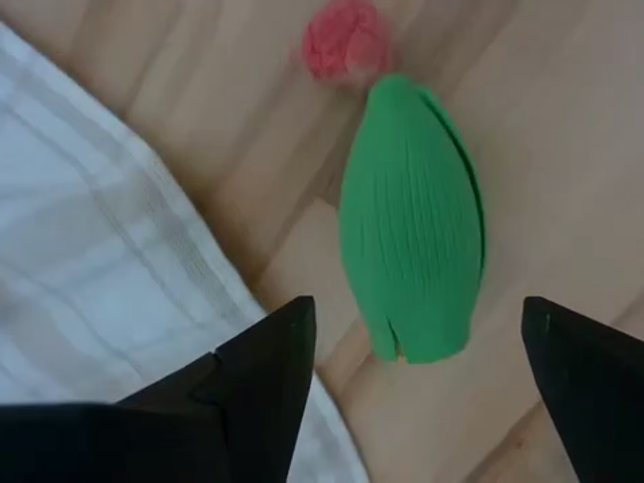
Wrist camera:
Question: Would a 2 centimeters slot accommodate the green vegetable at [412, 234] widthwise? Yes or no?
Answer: No

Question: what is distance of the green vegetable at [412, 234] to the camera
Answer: Maybe 13.0 centimeters.

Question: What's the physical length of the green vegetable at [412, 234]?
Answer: Somewhere around 8.8 centimeters.

